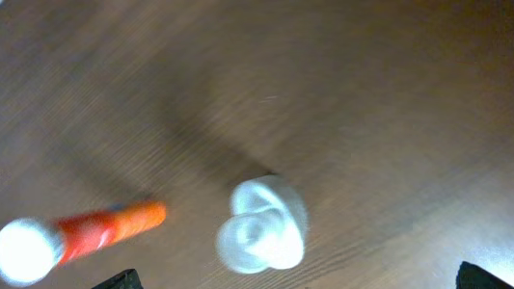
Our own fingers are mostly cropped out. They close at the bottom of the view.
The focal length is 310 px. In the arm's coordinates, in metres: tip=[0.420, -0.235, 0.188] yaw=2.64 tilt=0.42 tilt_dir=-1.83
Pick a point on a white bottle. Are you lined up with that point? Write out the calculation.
White bottle: pixel (262, 235)
Spot straight below the gripper: (310, 205)
Offset right in the picture ~ -0.019 m
Offset up in the picture ~ 0.001 m
Picture right, in the arm's axes = (cos(yaw), sin(yaw)) = (cos(2.64), sin(2.64)) = (-0.877, 0.481)
Picture up, in the arm's axes = (-sin(yaw), cos(yaw)) = (-0.481, -0.877)
Move = offset right * picture right + offset up * picture up = -0.019 * (-0.877, 0.481) + 0.001 * (-0.481, -0.877) = (0.016, -0.010) m
New position = tip + move = (0.420, -0.235) + (0.016, -0.010) = (0.436, -0.245) m
Length of the move = sqrt(0.016**2 + (-0.010)**2) = 0.019 m
Lined up (within 0.02 m)? 0.019 < 0.02, so yes
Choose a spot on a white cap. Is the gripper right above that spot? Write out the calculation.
White cap: pixel (29, 246)
Spot straight below the gripper: (310, 205)
Offset right in the picture ~ -0.147 m
Offset up in the picture ~ -0.008 m
Picture right, in the arm's axes = (cos(yaw), sin(yaw)) = (cos(2.64), sin(2.64)) = (-0.877, 0.481)
Picture up, in the arm's axes = (-sin(yaw), cos(yaw)) = (-0.481, -0.877)
Move = offset right * picture right + offset up * picture up = -0.147 * (-0.877, 0.481) + (-0.008) * (-0.481, -0.877) = (0.133, -0.064) m
New position = tip + move = (0.420, -0.235) + (0.133, -0.064) = (0.553, -0.299) m
Length of the move = sqrt(0.133**2 + (-0.064)**2) = 0.148 m
Lined up (within 0.02 m)? 0.148 >= 0.02, so no
